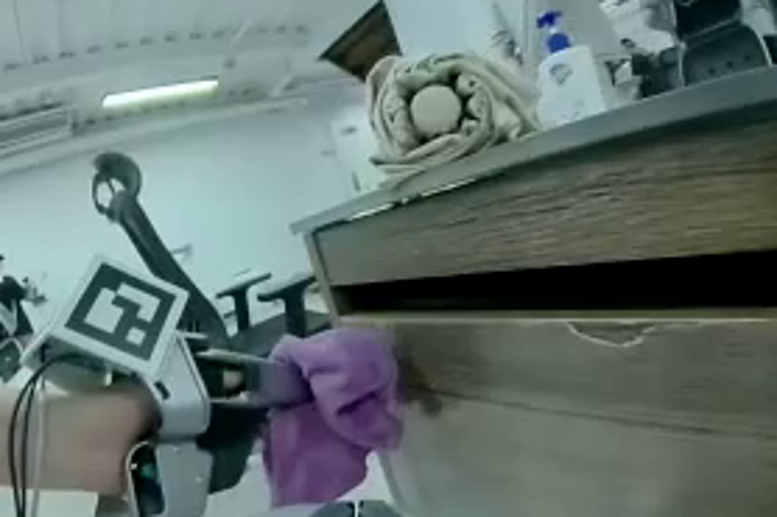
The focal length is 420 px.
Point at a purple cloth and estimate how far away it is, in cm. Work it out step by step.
Pixel: (317, 445)
Edge pixels: (272, 416), (401, 416)
Apparent span = 401 - 272 = 129 px
Actual span: about 9.9 cm
Depth = focal length * actual span / apparent span = 420 * 9.9 / 129 = 32.2 cm
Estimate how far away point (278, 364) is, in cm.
30.2
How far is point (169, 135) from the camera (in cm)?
456.1
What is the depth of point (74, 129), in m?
3.904
